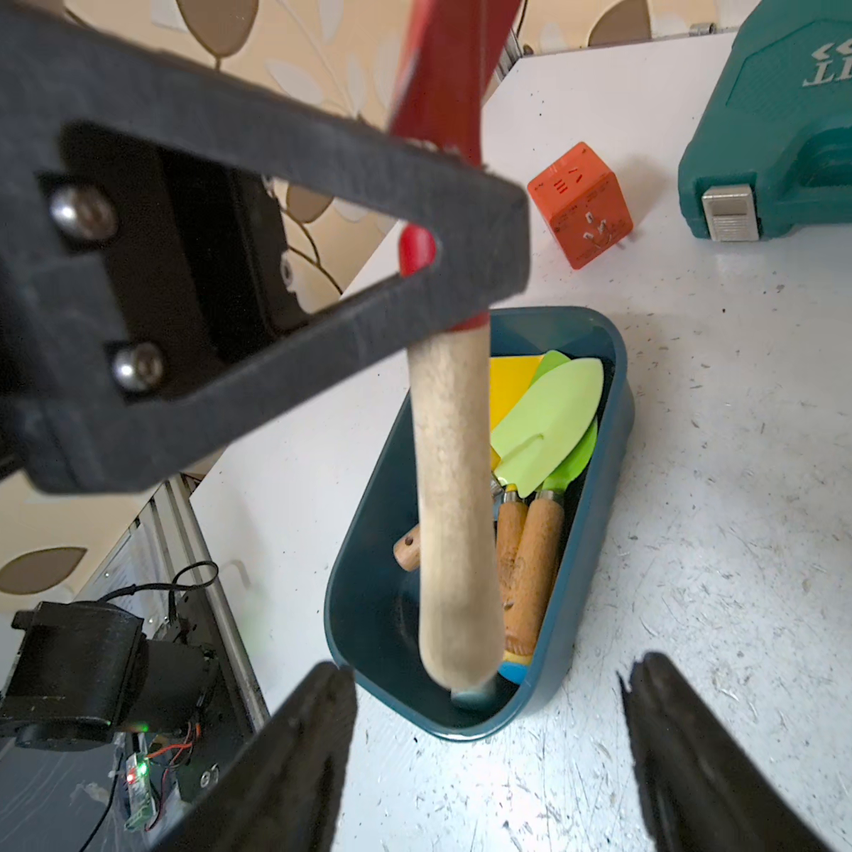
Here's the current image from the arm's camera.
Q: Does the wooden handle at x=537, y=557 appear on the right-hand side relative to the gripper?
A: Yes.
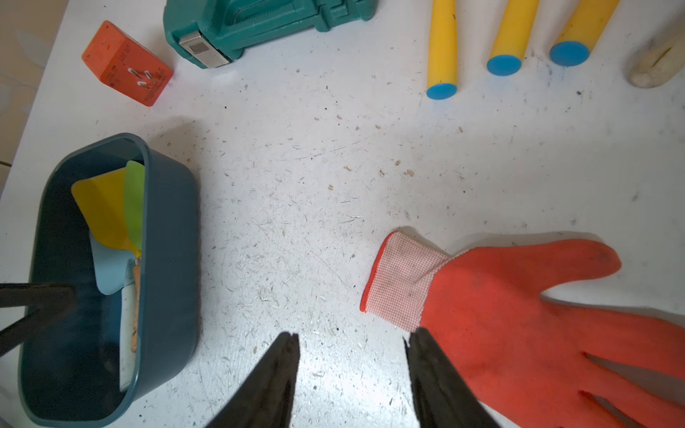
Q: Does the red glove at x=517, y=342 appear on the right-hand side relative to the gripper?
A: Yes.
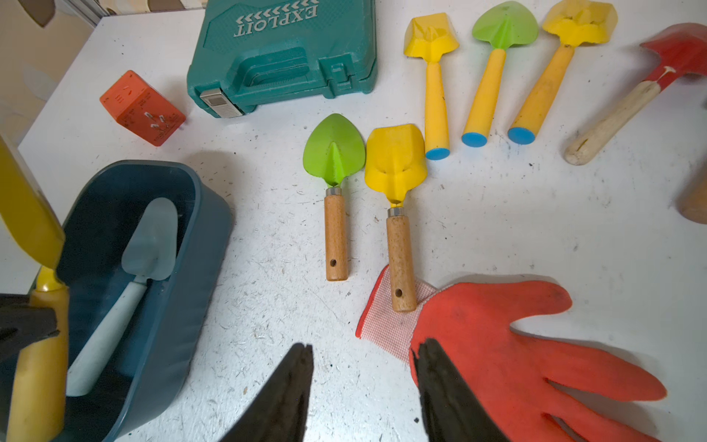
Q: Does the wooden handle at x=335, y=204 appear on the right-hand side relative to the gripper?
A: No.
